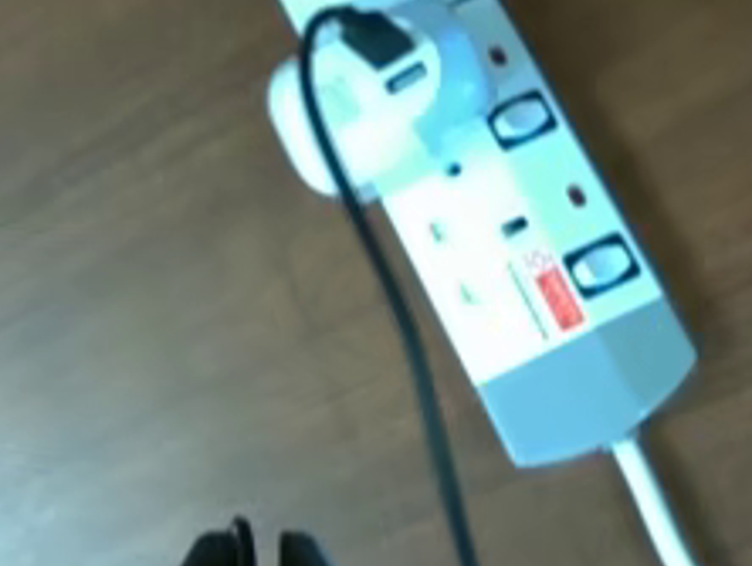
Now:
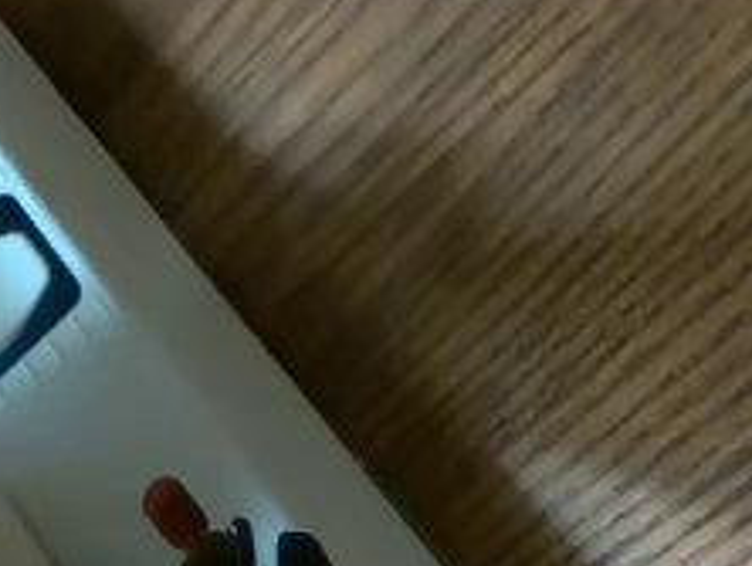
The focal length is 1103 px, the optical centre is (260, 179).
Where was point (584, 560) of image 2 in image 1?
[606, 115]
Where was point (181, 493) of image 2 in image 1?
[503, 52]
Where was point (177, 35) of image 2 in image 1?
out of view
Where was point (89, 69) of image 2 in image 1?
out of view
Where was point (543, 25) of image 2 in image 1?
out of view
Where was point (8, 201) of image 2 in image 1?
out of view
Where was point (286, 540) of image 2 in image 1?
on the gripper
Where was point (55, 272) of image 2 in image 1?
out of view
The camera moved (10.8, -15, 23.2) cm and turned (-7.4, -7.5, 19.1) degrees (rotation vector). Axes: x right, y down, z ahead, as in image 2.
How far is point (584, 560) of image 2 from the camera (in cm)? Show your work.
Same point in image 1: (606, 115)
Lens distortion: small
Without the rotation = (606, 115) rotated by (7.4, 7.5, -19.1) degrees = (712, -178)
Disparity in y = -178 - 560 = -738 px
Pixels from centre = -178 - 179 = -357 px
Depth = (focal length * move down - pixels from centre * move ahead) / disparity = (1103 * (-15) - (-357) * 23.2) / (-738) = (-16545 - (-8282.4)) / (-738) = -8262.6 / (-738) = 11.2 cm
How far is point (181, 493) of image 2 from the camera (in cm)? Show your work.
Same point in image 1: (503, 52)
Lens distortion: small
Without the rotation = (503, 52) rotated by (7.4, 7.5, -19.1) degrees = (583, -203)
Disparity in y = -203 - 493 = -696 px
Pixels from centre = -203 - 179 = -382 px
Depth = (focal length * move down - pixels from centre * move ahead) / disparity = (1103 * (-15) - (-382) * 23.2) / (-696) = (-16545 - (-8862.4)) / (-696) = -7682.6 / (-696) = 11.0 cm
